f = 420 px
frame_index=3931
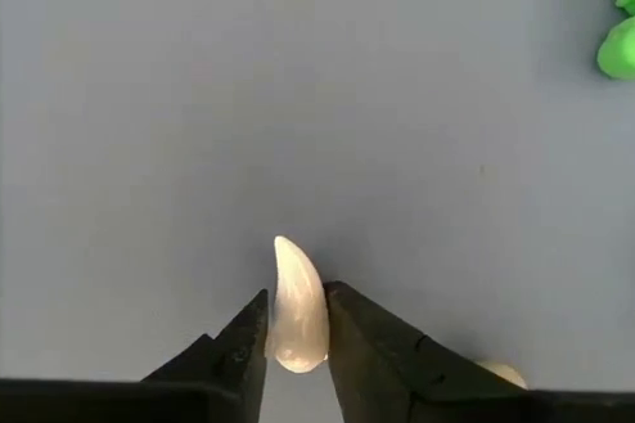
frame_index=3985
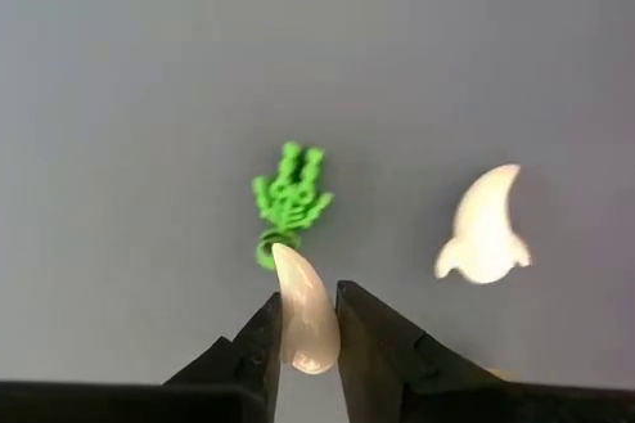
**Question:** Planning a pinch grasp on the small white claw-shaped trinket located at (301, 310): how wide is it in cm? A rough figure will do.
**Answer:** 1 centimetre.

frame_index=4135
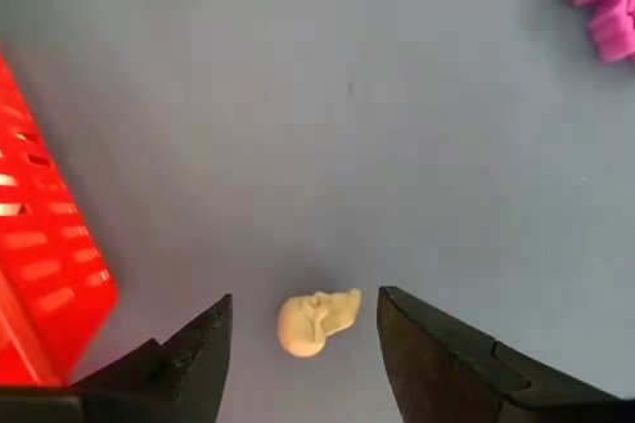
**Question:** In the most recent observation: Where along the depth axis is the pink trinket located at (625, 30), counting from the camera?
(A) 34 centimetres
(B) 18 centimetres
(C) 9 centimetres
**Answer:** C

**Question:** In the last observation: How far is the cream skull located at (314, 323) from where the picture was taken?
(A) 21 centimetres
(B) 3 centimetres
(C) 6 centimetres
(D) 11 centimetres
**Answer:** D

